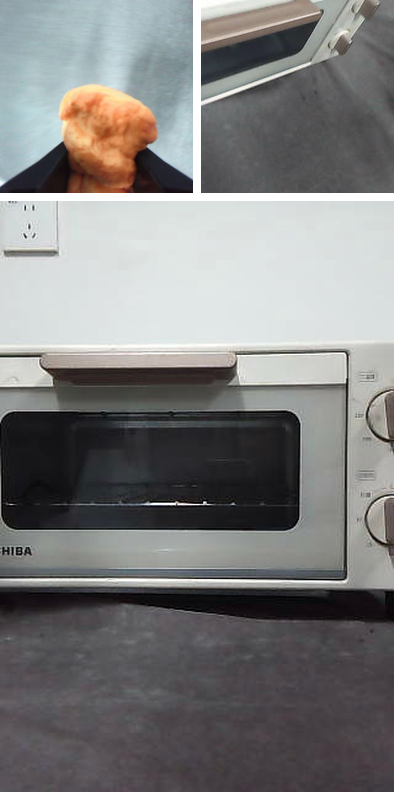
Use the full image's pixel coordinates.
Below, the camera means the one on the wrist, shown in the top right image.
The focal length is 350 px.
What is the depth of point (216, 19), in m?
0.285
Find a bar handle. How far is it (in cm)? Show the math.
Location: (248, 23)
Opposite edges: (245, 11), (251, 39)
Span in pixels = √((251 − 245)² + (39 − 11)²) = 29 px
Physical span ≈ 2.6 cm
Depth = focal length × physical span / span in pixels = 350 × 2.6 / 29 = 31.4 cm
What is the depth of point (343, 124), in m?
0.505
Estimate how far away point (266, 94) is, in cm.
48.9
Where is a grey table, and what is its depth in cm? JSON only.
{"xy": [355, 140], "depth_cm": 49.5}
